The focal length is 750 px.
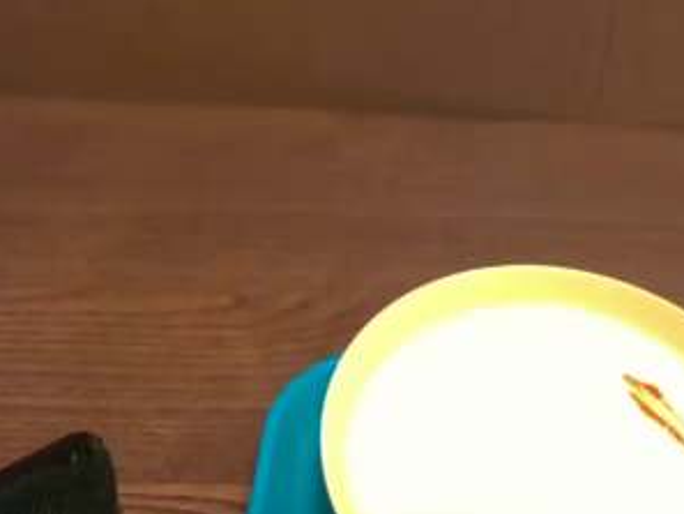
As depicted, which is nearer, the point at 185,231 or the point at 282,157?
the point at 185,231

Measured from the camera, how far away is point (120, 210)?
0.488m

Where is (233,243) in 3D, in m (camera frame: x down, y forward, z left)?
(-0.009, 0.456, 0.061)

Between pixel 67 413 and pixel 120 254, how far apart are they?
0.397 ft

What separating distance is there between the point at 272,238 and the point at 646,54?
33.3 centimetres

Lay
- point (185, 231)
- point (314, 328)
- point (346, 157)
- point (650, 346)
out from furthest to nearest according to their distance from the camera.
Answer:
point (346, 157), point (185, 231), point (314, 328), point (650, 346)

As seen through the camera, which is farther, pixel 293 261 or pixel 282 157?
pixel 282 157

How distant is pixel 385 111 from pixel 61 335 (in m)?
0.319

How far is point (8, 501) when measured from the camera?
84 millimetres

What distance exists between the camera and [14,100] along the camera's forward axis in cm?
62.8

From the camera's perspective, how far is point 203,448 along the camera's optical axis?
1.084 feet

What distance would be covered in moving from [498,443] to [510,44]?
1.189 ft

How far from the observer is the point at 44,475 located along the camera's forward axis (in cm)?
9.0

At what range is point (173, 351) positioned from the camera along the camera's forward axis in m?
0.380

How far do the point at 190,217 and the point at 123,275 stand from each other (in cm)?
6.4

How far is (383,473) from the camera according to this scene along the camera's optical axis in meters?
0.296

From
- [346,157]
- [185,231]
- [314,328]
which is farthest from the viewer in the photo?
[346,157]

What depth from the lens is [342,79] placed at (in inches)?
23.68

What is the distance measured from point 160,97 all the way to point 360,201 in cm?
22.6

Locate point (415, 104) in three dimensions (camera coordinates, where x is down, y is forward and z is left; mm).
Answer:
(-124, 606, -61)

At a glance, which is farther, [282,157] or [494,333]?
[282,157]

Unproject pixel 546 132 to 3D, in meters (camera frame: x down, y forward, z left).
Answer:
(-0.100, 0.580, -0.164)

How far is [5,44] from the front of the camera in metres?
0.620
